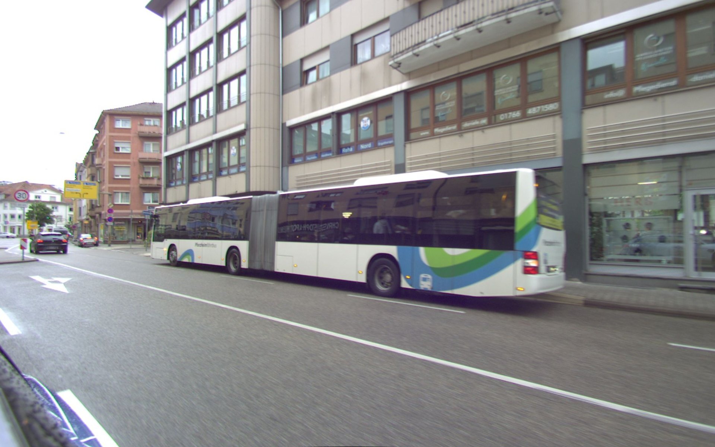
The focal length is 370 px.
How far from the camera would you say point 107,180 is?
47562 mm

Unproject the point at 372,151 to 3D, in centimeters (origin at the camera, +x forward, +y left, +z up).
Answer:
(1563, -87, 291)

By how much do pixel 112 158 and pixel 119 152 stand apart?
1.09 metres

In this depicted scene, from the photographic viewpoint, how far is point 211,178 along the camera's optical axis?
23148 millimetres

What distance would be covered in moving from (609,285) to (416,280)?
5.53 meters

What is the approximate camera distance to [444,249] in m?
7.83

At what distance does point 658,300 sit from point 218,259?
13046 millimetres

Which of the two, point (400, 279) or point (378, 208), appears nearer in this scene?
point (400, 279)

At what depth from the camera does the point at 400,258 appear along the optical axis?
854cm

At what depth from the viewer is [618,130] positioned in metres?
10.0

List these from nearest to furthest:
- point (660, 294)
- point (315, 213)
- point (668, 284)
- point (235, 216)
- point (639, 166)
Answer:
point (660, 294)
point (668, 284)
point (639, 166)
point (315, 213)
point (235, 216)

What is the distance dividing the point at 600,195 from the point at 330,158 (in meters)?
10.7

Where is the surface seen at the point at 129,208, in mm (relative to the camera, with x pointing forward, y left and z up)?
(47823, 28684, 1758)

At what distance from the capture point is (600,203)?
10.6 meters

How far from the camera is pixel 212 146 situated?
73.0 ft

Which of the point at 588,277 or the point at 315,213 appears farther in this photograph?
the point at 315,213

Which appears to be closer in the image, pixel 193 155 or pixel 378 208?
pixel 378 208

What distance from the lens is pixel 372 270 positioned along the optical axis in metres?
9.02

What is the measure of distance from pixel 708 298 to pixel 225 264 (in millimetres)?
13562

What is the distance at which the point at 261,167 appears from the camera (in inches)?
761

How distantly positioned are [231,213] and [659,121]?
1402cm

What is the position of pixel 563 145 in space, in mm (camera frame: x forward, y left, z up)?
(10884, -6190, 2178)

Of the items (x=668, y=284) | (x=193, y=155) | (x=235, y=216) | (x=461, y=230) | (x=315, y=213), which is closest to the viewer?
(x=461, y=230)
